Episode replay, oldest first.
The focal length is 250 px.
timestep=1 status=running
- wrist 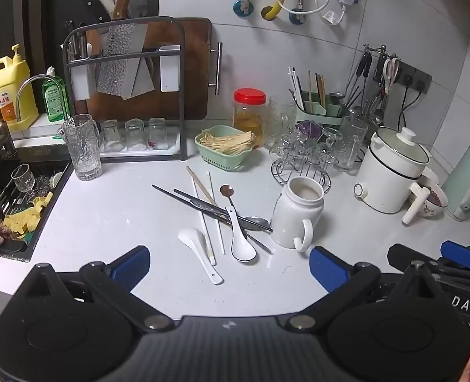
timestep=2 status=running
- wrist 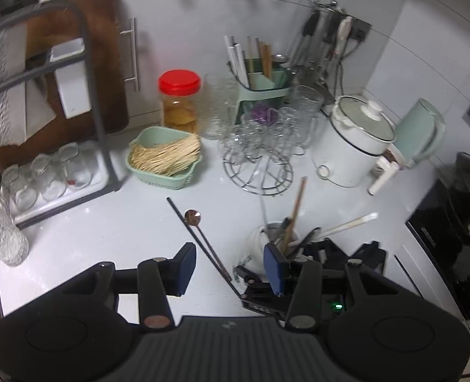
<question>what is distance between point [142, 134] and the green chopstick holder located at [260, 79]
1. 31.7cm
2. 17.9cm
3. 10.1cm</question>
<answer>1</answer>
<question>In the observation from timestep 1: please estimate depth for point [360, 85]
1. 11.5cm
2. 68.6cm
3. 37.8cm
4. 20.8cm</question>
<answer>2</answer>
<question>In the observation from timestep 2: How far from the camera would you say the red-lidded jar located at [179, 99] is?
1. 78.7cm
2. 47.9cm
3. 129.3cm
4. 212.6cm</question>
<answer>2</answer>
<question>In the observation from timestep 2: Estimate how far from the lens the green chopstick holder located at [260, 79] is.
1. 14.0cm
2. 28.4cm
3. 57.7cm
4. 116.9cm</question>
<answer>3</answer>
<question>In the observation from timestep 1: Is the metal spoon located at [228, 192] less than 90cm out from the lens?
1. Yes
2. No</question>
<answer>1</answer>
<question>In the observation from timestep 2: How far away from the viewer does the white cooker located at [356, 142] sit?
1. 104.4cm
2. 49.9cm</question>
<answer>2</answer>
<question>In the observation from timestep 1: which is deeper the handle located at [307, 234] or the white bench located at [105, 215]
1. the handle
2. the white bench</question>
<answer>2</answer>
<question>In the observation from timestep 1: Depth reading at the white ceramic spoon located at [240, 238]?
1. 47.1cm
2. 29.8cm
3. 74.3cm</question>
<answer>1</answer>
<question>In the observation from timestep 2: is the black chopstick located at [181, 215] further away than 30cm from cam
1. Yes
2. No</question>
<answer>1</answer>
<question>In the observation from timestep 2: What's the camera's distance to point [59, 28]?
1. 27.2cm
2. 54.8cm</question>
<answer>1</answer>
